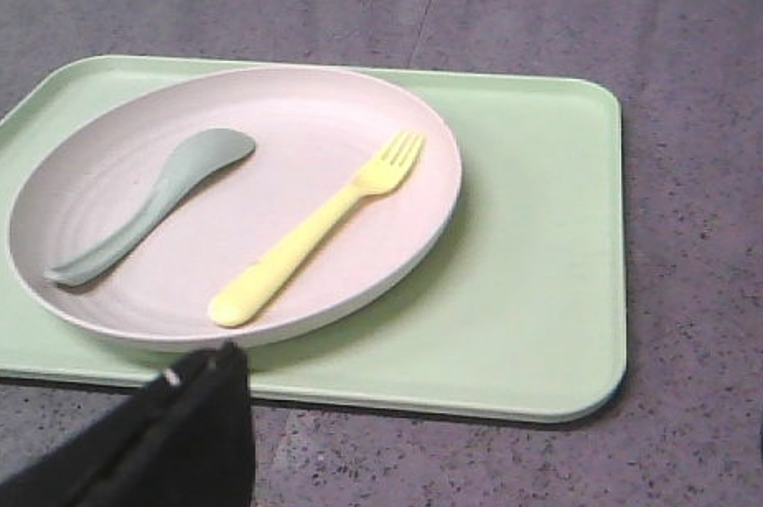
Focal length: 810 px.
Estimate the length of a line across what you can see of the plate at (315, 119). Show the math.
Physical size: about 21.9 cm
Edge pixels: (16, 268), (458, 150)
Size in pixels = sqrt((458 - 16)^2 + (268 - 150)^2) = 457 px
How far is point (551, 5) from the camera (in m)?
0.658
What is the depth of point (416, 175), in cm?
45.8
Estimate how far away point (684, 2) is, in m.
0.659
